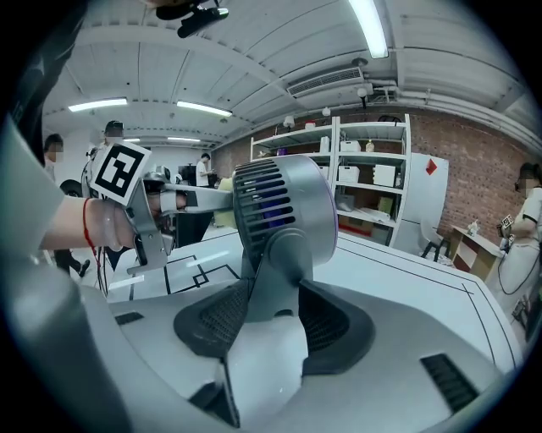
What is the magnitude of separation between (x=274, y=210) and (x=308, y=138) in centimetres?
268.2

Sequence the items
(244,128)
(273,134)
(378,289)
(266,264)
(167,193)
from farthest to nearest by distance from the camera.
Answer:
(244,128)
(273,134)
(378,289)
(167,193)
(266,264)

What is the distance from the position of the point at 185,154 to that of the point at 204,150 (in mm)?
988

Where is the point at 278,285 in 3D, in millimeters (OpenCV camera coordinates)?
(4, 57, 101)

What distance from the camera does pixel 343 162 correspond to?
1.92 m

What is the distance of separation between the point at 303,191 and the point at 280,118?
3.75 meters

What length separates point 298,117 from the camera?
2513 mm

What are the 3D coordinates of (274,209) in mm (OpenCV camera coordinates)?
(1, -7, 99)

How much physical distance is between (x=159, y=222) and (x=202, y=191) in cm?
7.4

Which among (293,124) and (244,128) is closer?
(293,124)

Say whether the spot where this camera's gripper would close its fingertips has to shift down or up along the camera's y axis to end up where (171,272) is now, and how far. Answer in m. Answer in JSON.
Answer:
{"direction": "down", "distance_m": 0.049}

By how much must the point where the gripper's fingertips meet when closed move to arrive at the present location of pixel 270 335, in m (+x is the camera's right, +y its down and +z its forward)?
(0.003, 0.083, 0.010)

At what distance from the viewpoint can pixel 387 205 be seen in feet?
4.76

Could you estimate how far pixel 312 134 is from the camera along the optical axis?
6.477 feet

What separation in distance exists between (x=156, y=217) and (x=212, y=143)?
6.77 metres

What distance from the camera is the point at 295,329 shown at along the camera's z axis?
0.12 metres

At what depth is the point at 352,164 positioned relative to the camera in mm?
1976

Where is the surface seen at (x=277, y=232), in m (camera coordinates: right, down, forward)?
(0.002, 0.011, 0.092)

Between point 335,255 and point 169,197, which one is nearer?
point 169,197

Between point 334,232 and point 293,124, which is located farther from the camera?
point 293,124

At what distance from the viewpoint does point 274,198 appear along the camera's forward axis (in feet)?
0.33

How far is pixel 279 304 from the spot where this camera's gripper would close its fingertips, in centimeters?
3.1

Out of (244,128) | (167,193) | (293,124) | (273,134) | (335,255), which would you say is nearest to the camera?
(167,193)

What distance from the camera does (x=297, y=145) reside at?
2662mm

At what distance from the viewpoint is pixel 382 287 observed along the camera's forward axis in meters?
0.17

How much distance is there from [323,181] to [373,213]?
196.8cm

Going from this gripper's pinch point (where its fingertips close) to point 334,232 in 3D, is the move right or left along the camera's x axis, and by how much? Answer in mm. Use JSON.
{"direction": "right", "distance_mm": 61}
